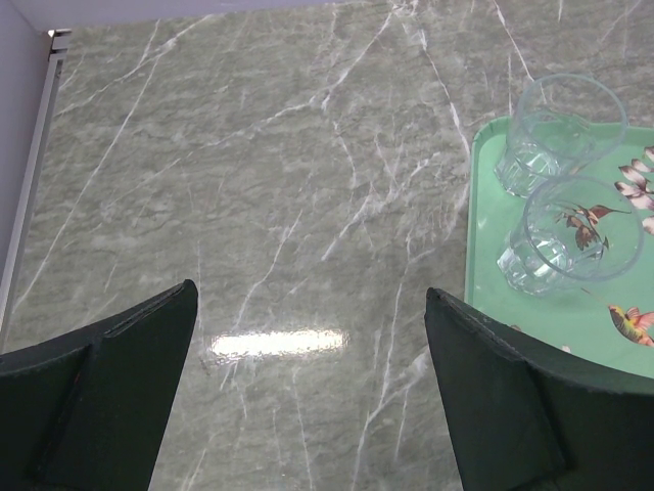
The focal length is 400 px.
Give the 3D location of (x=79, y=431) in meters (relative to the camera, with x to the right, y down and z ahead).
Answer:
(-0.050, 0.037, 0.081)

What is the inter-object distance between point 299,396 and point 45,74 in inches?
20.67

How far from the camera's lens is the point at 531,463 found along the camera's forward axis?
0.237ft

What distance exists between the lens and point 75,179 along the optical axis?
437 mm

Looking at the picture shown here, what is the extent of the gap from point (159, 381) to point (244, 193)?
0.32 m

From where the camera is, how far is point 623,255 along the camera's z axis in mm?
368

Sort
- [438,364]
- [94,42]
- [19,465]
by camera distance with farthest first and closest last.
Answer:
[94,42] → [438,364] → [19,465]

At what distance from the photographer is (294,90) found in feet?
1.50

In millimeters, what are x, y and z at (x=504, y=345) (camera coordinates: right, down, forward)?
(40, 22, 90)

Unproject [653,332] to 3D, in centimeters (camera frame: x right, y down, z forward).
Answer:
(28.5, 7.4, 34.4)

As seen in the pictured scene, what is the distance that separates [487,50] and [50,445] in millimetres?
527

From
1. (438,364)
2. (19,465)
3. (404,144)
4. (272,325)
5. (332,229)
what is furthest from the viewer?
(404,144)

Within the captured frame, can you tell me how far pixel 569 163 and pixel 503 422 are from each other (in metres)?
0.39

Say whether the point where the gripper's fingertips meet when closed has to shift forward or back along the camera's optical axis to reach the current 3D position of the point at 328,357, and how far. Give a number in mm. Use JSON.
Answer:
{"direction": "forward", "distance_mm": 210}

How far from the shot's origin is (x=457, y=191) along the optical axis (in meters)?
0.40

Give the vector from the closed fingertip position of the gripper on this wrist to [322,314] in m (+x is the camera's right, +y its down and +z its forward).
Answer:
(0.003, 0.044, 0.223)

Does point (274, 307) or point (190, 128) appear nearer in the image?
point (274, 307)

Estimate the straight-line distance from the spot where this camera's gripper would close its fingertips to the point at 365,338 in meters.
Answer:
0.23

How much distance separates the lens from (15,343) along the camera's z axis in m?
0.38

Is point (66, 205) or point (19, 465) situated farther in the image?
point (66, 205)

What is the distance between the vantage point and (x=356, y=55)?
18.45 inches

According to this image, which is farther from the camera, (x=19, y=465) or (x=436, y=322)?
(x=436, y=322)

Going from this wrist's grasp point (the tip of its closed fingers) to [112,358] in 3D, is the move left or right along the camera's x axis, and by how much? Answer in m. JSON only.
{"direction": "left", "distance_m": 0.044}

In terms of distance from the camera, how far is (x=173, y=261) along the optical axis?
1.306 feet

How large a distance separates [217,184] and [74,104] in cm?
21.7

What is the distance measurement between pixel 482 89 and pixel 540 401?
0.45 meters

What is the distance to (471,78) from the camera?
0.45 metres
